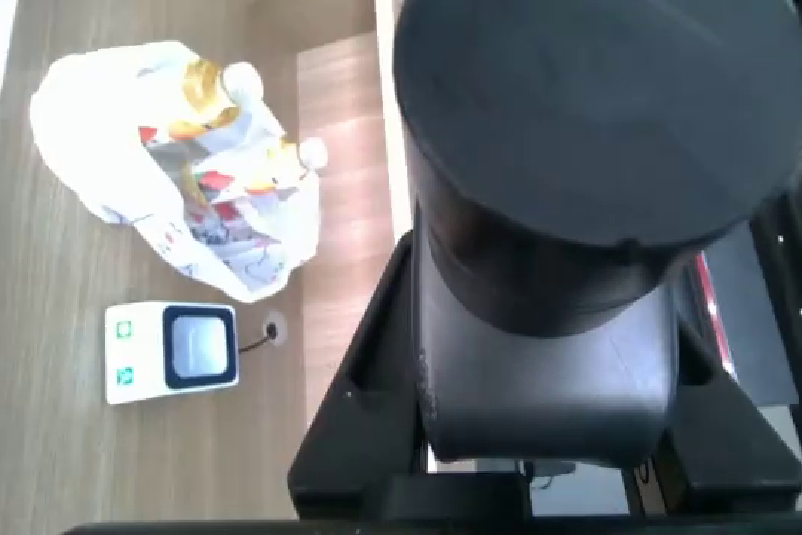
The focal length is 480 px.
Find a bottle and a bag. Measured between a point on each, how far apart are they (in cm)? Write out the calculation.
Bottle: at (190, 97), depth ≈ 47.6 cm
Bag: at (244, 238), depth ≈ 57.0 cm
Difference across the image ≈ 13.5 cm
Depth difference = 57.0 − 47.6 = 9.4 cm
Distance = √(difference across the image² + depth difference²) = √(13.5² + 9.4²) = 16.5 cm
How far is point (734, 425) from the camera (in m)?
0.08
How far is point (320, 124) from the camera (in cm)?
83.4
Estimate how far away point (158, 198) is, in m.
0.47
